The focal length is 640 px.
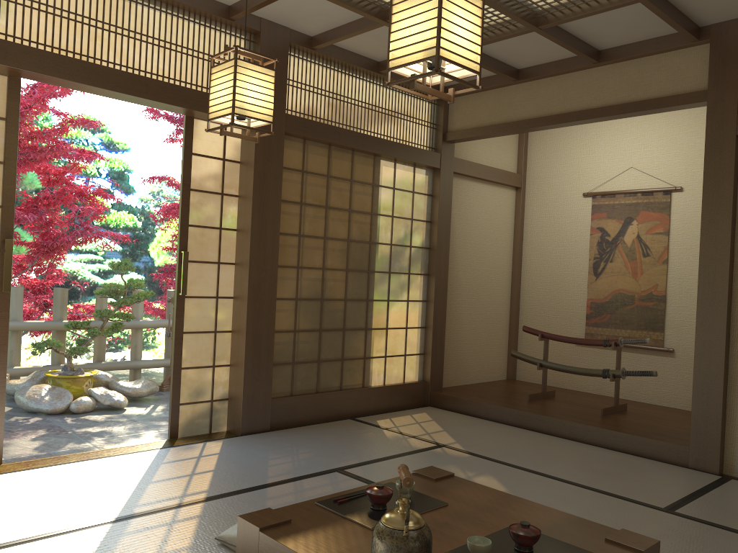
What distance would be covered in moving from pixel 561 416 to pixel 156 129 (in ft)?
26.7

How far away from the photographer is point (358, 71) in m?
5.35

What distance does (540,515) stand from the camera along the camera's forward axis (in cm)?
232

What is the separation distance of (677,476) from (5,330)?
13.8ft

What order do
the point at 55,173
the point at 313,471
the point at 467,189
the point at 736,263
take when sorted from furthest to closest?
1. the point at 55,173
2. the point at 467,189
3. the point at 736,263
4. the point at 313,471

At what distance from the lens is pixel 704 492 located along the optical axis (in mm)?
3788

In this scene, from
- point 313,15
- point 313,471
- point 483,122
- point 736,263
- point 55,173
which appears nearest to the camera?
point 313,471

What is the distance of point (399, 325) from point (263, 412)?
5.34 ft

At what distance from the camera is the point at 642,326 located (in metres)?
5.98

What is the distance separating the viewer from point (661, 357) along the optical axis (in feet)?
19.2

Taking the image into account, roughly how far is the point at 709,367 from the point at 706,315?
0.35m

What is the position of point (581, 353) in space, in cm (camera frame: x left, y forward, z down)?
(-214, 642, 77)

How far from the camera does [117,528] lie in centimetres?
284

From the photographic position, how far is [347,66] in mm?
5244

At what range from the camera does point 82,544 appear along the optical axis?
2666 millimetres

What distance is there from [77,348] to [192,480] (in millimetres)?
2719

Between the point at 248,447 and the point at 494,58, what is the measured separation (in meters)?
3.53

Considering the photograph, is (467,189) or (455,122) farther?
(467,189)

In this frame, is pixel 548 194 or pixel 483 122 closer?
pixel 483 122

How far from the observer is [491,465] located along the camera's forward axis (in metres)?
4.12

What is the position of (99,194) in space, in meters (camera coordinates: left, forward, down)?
(3.12, 7.40, -0.95)

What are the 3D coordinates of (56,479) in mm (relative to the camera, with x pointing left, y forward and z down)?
(1680, 3438, 1095)
